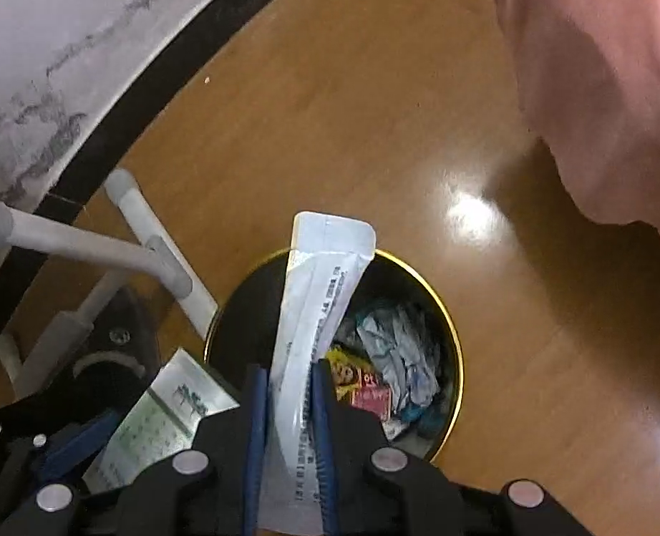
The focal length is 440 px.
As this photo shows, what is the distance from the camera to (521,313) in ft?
1.920

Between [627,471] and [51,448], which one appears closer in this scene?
[51,448]

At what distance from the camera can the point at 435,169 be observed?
0.652 metres

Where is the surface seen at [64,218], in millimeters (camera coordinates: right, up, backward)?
(-592, 113, -853)

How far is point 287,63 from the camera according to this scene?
2.497 feet

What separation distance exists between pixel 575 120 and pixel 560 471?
47.8 centimetres

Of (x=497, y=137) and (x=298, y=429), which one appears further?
(x=497, y=137)

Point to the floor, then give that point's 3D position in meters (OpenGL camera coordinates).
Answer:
(358,89), at (0.054, 0.303, -0.709)

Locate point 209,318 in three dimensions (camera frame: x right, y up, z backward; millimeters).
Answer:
(-196, -82, -697)

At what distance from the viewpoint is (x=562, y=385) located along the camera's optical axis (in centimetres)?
55.1

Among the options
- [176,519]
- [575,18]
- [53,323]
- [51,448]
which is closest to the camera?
[176,519]

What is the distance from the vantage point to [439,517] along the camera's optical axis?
64 millimetres

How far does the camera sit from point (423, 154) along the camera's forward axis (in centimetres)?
66.1

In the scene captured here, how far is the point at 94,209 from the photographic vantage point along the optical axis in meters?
0.855

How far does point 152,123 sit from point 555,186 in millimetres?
774

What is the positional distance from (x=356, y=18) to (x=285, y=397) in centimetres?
79.9

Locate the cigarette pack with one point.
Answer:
(165, 411)

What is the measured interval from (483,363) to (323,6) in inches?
27.78

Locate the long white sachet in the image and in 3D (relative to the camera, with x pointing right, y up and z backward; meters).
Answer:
(323, 275), at (-0.002, -0.002, -0.137)

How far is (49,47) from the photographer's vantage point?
56.3 centimetres
